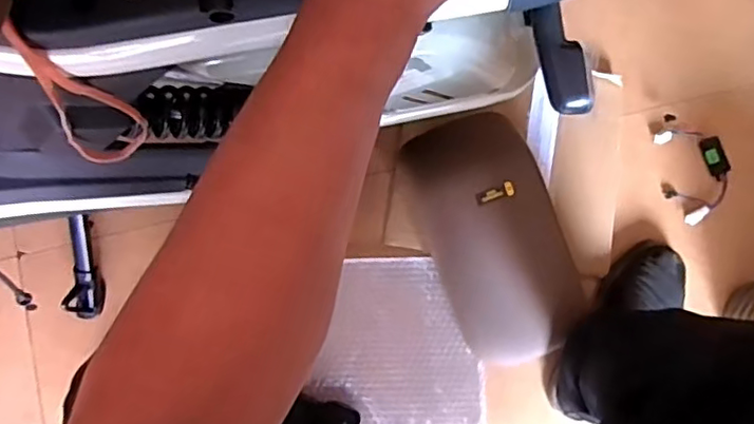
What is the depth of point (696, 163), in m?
0.928
